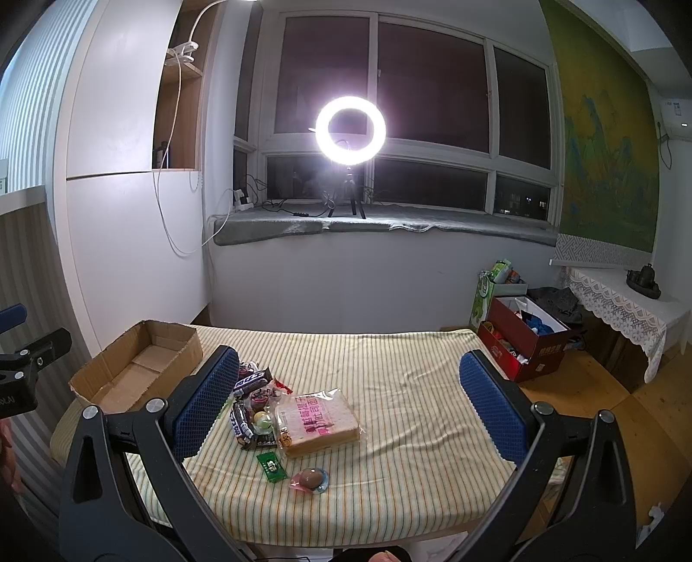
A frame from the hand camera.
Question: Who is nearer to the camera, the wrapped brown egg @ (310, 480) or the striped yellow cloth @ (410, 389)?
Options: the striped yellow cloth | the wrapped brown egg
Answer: the wrapped brown egg

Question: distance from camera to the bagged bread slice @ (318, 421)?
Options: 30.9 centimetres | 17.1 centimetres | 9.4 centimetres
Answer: 30.9 centimetres

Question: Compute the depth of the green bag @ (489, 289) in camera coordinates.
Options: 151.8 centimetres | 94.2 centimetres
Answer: 94.2 centimetres

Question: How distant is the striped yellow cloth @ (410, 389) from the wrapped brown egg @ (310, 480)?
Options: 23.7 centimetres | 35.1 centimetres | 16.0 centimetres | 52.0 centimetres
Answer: 23.7 centimetres

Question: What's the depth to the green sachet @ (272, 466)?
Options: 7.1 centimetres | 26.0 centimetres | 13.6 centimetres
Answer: 26.0 centimetres

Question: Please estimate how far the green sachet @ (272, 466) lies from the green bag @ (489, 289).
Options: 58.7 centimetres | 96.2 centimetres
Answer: 96.2 centimetres

